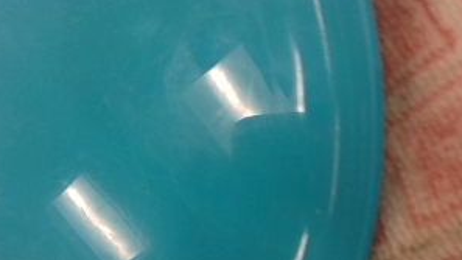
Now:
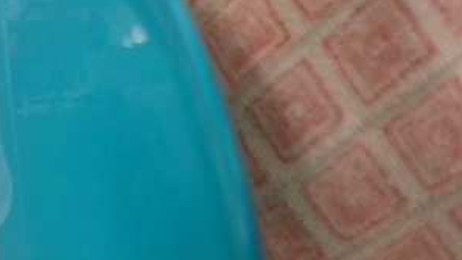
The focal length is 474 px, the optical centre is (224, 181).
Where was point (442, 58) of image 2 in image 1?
out of view
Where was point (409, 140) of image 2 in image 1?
out of view
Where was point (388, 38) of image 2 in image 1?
out of view
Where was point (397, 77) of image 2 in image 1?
out of view
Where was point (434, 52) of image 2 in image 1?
out of view
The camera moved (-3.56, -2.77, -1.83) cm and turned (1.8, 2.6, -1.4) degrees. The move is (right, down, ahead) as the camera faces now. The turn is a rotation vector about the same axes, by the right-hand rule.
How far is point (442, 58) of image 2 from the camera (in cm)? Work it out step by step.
Match in image 1: out of view, so can't triangulate
Estimated depth ≈ 9.3 cm
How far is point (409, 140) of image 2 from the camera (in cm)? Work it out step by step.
Match in image 1: out of view, so can't triangulate
Estimated depth ≈ 10.0 cm
